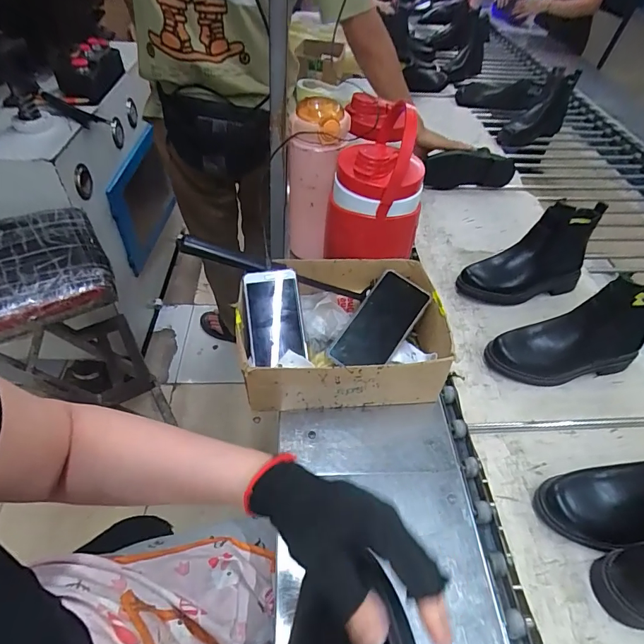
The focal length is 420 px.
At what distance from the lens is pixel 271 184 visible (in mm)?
835

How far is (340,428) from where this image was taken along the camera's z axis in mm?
565

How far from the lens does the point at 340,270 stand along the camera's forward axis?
634 mm

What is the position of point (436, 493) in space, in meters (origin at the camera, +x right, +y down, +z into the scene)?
(0.139, 0.209, 0.514)

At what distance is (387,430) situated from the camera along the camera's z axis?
1.864ft

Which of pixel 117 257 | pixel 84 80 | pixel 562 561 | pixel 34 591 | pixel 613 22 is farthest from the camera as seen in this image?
pixel 613 22

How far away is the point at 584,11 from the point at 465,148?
165.0 cm

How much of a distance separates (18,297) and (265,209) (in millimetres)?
639

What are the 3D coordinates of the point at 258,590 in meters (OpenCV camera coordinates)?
(-0.070, 0.299, 0.469)

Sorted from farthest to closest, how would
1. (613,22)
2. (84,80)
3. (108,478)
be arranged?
(613,22) → (84,80) → (108,478)

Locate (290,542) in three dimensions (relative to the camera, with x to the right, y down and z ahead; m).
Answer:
(-0.021, 0.146, 0.279)

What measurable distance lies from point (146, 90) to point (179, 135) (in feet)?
1.320

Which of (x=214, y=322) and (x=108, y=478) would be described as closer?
(x=108, y=478)

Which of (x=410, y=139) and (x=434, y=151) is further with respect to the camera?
(x=434, y=151)

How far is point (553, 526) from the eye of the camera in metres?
0.511

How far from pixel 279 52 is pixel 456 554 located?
781mm

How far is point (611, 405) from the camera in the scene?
65.0cm

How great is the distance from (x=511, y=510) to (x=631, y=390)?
0.312 metres

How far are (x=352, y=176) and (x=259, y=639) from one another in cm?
57.9

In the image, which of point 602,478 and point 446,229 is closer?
point 602,478

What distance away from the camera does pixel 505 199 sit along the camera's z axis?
1025mm

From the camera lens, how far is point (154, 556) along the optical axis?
1.484ft

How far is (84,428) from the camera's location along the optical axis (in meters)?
0.333
